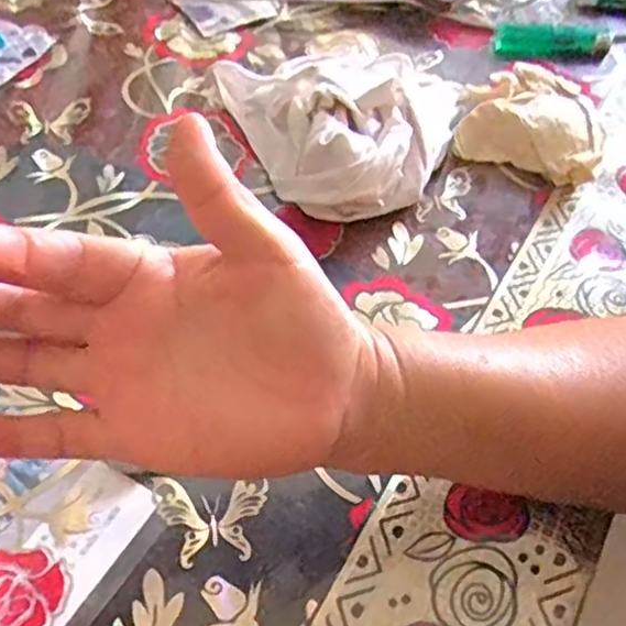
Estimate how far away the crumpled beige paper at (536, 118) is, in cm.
47.4
